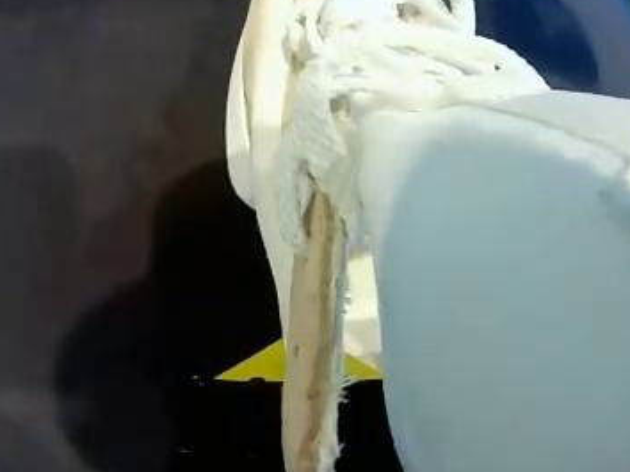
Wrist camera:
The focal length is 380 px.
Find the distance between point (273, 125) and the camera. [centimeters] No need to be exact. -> 11
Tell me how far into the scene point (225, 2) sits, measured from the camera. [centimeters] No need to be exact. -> 17
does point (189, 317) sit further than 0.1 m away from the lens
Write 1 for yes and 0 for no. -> 1
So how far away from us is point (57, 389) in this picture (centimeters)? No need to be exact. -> 14
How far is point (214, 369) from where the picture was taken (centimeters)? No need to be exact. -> 15
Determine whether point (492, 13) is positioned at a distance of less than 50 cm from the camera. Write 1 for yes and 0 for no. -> 1
